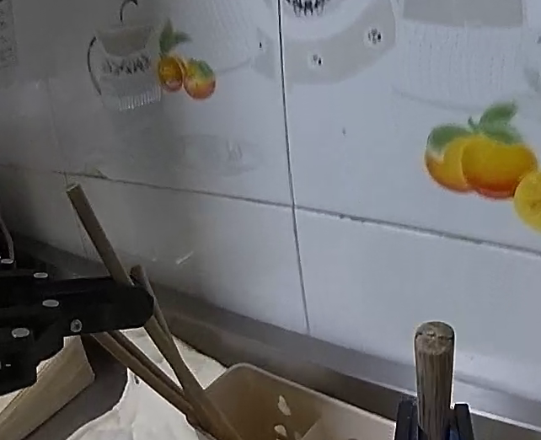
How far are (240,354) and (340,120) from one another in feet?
0.704

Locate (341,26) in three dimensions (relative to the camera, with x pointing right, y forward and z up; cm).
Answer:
(3.6, 28.8, 11.3)

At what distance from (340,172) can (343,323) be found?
0.390 feet

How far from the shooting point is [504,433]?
0.293 meters

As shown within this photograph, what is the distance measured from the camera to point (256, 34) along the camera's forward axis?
329 mm

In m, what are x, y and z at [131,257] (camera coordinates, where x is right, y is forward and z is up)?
(-0.149, 0.537, -0.035)

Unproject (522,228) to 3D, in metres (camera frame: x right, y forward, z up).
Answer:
(0.138, 0.263, -0.003)

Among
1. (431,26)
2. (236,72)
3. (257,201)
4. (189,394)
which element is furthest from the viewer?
(257,201)

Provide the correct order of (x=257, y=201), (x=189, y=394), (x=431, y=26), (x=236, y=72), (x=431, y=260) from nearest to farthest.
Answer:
(x=431, y=26) → (x=189, y=394) → (x=431, y=260) → (x=236, y=72) → (x=257, y=201)

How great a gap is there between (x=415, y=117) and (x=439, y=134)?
0.017m

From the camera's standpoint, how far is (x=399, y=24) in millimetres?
266

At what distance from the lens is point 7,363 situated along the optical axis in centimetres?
15.5

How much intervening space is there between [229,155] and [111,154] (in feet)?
0.533

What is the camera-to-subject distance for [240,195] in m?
0.394

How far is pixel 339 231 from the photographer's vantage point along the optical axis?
13.67 inches

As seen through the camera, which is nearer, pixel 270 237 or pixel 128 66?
pixel 270 237

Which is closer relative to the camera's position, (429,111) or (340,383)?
(429,111)

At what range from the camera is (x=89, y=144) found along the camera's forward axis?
50.7 cm

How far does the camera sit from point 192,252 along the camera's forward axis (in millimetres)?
462

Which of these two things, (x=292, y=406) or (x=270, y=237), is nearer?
(x=292, y=406)

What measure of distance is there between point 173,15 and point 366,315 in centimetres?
26.7

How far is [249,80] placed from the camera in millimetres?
347
